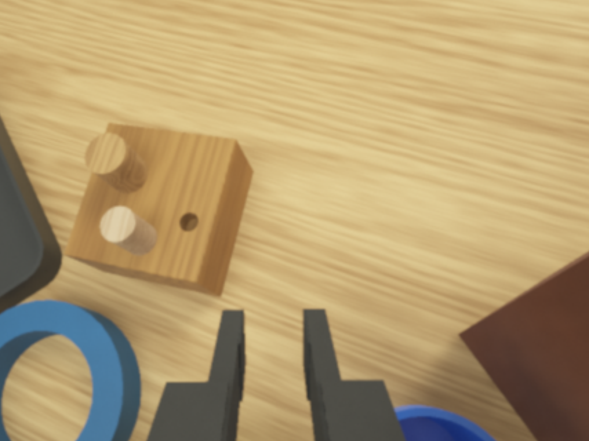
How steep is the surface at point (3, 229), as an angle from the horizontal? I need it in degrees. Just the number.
0
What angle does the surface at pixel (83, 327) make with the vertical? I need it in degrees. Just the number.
90
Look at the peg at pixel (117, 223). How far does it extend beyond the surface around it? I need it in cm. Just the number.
3
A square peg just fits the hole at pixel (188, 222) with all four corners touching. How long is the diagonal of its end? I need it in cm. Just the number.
1
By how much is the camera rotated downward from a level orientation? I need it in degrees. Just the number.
70
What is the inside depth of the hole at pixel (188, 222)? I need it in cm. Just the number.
1
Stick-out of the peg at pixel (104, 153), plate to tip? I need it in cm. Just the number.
3
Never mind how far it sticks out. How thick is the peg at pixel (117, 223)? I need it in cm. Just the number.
2
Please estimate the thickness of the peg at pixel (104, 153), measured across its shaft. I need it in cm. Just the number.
2
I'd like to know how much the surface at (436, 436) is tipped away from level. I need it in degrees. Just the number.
1
